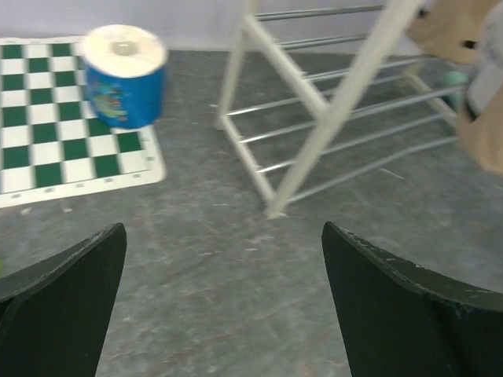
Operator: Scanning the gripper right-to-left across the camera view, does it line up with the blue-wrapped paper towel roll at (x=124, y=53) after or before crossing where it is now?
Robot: after
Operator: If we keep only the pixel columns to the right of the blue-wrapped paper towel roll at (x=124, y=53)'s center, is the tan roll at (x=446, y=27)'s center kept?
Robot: yes
